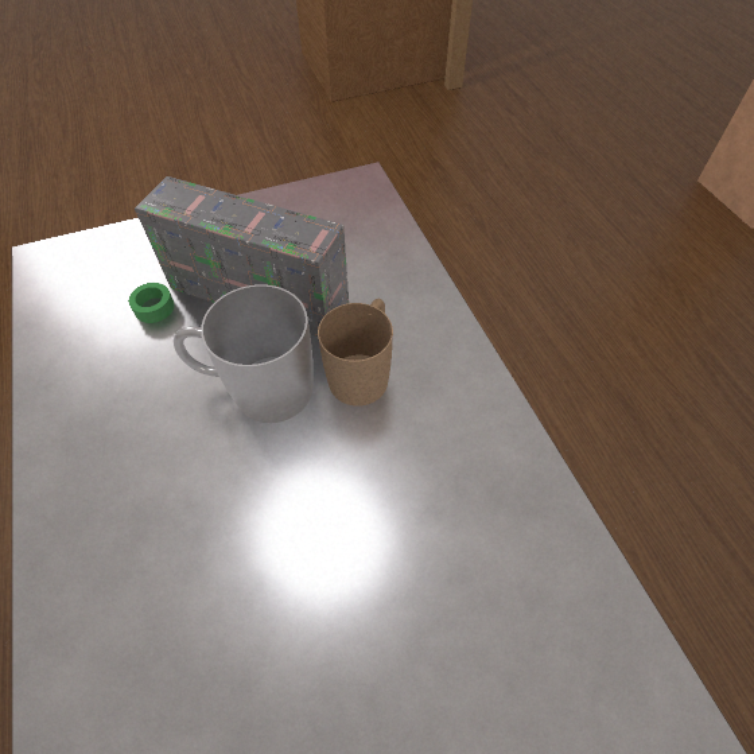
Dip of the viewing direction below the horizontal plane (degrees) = 56
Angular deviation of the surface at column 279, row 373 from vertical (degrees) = 1
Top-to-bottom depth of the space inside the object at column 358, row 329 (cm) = 8
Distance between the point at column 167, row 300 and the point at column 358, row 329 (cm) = 24
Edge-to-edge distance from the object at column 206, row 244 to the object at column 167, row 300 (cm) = 1
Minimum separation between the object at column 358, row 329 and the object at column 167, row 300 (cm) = 21
